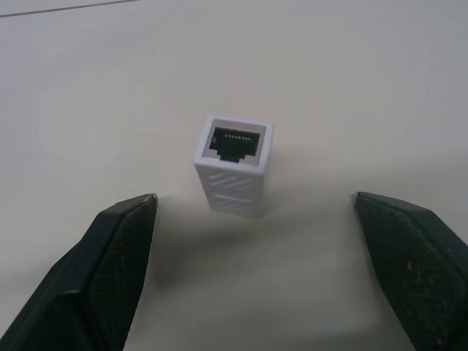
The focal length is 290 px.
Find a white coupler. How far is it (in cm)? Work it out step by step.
Pixel: (234, 164)
Edge pixels: (194, 161), (266, 170)
Apparent span = √((266 - 194)² + (170 - 161)²) = 73 px
Physical span ≈ 1.9 cm
Depth = focal length · physical span / apparent span = 290 · 1.9 / 73 = 7.5 cm
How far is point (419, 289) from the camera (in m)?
0.065
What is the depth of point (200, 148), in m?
0.081
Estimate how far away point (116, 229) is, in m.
0.068
